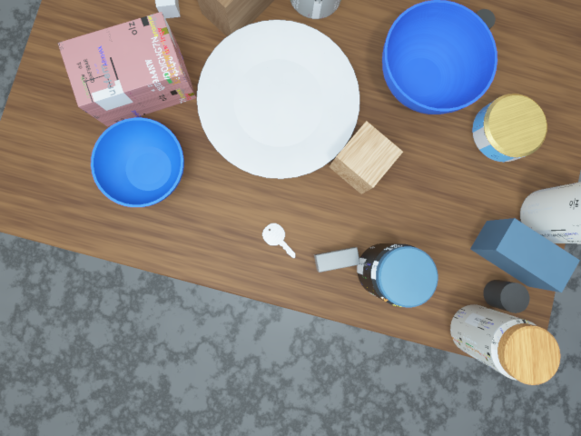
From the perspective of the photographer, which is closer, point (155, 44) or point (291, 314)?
point (155, 44)

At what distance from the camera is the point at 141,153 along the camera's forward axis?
0.457 meters

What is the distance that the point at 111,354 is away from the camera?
1301mm

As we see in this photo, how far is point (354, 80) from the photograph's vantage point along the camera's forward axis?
1.508 feet

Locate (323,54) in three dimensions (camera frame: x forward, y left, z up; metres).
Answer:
(0.466, -0.045, 0.221)

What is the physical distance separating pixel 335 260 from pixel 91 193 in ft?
1.083

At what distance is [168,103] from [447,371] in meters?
1.399

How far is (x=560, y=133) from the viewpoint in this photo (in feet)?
1.599

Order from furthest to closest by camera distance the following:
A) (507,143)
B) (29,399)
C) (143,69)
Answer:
(29,399) > (507,143) > (143,69)

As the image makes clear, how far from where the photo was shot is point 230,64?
0.462m

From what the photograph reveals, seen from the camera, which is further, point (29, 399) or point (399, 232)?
point (29, 399)

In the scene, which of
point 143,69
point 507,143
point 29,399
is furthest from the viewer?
point 29,399

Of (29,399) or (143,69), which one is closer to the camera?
(143,69)

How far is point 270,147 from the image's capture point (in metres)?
0.463

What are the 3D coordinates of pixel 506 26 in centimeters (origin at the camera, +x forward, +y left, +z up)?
(49.4, -30.8, 27.3)

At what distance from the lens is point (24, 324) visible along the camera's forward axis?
1.295 m

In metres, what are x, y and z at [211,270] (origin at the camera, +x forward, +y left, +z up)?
(0.454, 0.104, -0.069)

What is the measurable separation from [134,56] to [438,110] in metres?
0.362

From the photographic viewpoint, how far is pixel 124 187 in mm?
446

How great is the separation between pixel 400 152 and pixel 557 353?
0.267 m

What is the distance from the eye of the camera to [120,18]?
47.2 cm

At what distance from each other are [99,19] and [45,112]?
0.476ft

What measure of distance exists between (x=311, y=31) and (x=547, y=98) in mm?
346
